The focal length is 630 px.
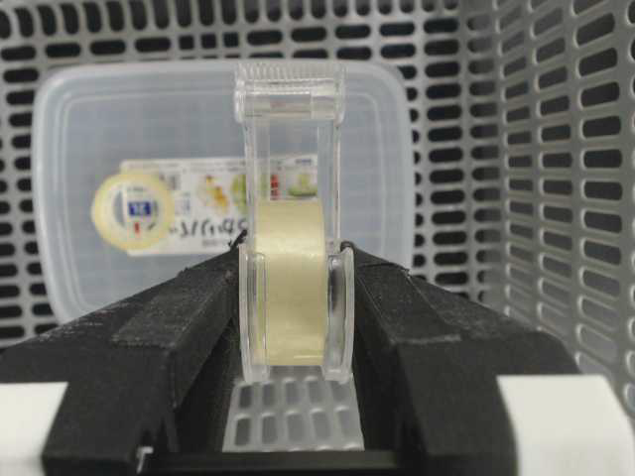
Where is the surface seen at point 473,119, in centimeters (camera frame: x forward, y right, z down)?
(43.4, 11.5, -7.9)

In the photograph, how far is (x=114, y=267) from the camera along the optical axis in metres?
0.35

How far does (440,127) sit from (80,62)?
0.24m

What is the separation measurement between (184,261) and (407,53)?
21.1cm

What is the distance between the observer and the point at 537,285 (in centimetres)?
38.7

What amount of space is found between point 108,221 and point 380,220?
15.0 cm

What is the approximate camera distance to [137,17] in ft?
1.38

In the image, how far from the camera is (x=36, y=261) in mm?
436

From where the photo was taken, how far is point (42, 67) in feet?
1.38

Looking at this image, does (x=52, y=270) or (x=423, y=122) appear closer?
(x=52, y=270)

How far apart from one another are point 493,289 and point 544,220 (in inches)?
3.22

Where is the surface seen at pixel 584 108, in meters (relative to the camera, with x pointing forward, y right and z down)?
(0.327, 0.145, -0.065)

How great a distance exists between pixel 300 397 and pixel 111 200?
175 millimetres

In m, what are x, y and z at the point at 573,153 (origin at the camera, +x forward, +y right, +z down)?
(0.342, 0.145, -0.044)

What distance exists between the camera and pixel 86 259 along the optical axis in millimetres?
353

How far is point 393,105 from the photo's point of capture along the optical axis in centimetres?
35.0

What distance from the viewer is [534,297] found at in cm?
39.1

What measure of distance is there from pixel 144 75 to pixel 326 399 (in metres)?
0.23

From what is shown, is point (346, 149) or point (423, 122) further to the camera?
point (423, 122)

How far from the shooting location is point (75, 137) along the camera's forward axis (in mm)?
346

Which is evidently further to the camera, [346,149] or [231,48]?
[231,48]
